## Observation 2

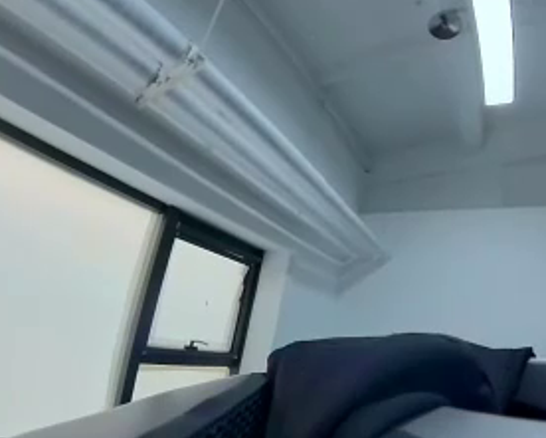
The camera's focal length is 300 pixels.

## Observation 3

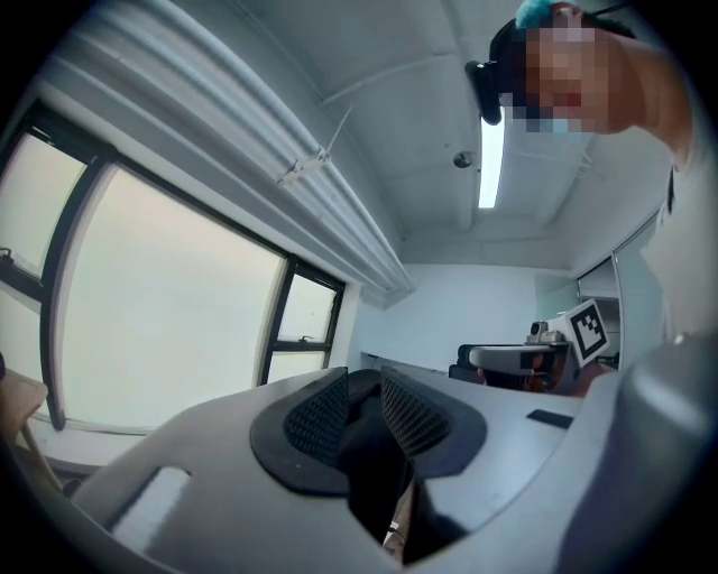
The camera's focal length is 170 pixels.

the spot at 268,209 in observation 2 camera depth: 2.1 m
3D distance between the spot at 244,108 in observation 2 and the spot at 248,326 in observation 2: 1.6 m
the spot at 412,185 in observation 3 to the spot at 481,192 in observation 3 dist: 1.1 m
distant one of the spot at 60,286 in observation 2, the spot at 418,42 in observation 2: the spot at 418,42 in observation 2
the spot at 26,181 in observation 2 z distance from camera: 1.2 m
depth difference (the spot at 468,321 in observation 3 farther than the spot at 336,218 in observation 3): 1.0 m
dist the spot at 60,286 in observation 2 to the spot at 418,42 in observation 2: 2.8 m
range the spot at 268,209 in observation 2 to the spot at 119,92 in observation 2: 1.2 m
